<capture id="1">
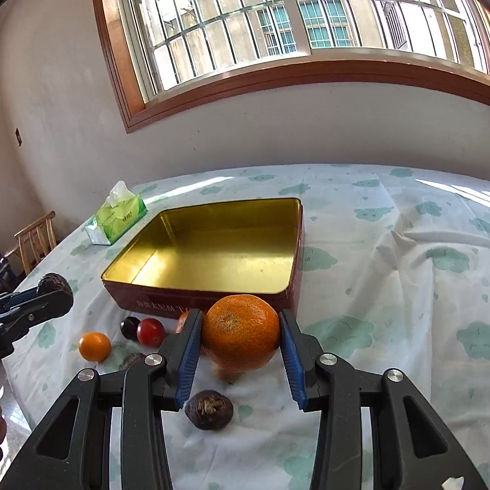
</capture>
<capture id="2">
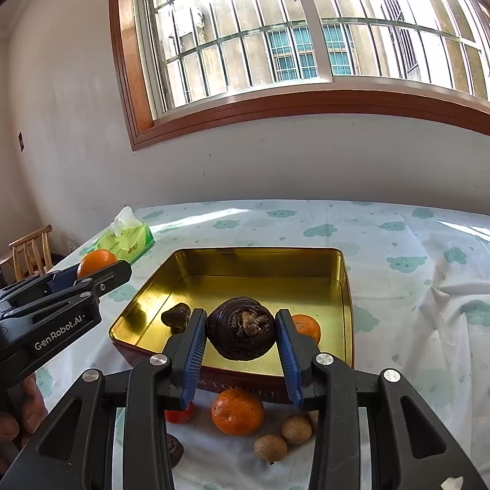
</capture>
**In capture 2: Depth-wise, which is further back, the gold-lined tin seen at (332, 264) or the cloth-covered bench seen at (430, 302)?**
the gold-lined tin

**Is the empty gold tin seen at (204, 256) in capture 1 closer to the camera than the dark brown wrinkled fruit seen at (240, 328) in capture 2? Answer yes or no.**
no

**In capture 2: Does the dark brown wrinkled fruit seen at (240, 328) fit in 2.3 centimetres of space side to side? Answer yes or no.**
no

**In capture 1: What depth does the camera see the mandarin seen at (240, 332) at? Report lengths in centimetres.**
10.2 centimetres

